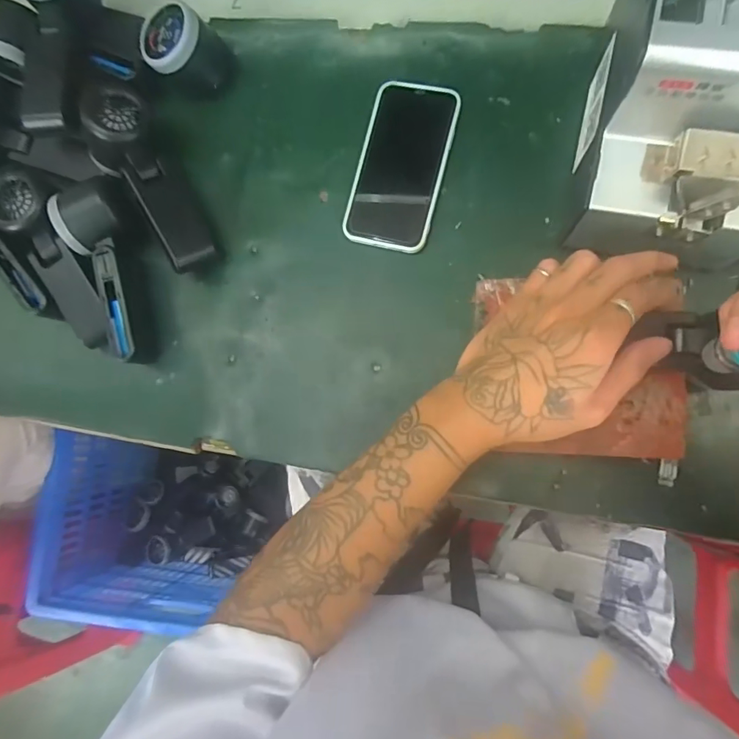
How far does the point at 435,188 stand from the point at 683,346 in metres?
0.228

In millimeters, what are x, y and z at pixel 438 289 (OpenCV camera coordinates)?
(60, -68, 411)

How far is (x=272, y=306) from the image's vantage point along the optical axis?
0.428 meters

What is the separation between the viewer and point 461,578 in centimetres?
48.9

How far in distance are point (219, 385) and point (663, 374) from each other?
35.5 cm

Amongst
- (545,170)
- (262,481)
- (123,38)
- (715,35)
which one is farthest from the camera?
(262,481)

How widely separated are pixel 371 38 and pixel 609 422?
389 mm

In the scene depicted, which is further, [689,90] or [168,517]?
[168,517]

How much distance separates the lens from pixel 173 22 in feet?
1.345

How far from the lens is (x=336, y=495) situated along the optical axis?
330mm

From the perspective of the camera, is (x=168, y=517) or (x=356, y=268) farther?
(x=168, y=517)

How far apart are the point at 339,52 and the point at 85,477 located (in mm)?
835

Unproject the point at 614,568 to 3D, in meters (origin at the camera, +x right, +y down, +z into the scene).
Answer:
(0.261, 0.212, 0.511)

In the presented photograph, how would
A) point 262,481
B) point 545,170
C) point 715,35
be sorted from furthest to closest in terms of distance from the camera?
point 262,481 → point 545,170 → point 715,35

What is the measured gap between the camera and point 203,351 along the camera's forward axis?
43.6cm

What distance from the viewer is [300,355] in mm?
421

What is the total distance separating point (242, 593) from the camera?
0.322 metres

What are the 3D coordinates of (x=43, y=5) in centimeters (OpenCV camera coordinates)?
(-28.2, -31.4, 41.3)

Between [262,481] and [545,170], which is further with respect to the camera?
[262,481]

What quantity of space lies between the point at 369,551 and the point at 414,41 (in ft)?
1.408

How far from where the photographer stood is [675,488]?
36.7 cm

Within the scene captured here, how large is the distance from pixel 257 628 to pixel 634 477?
29.7cm

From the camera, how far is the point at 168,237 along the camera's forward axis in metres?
0.411
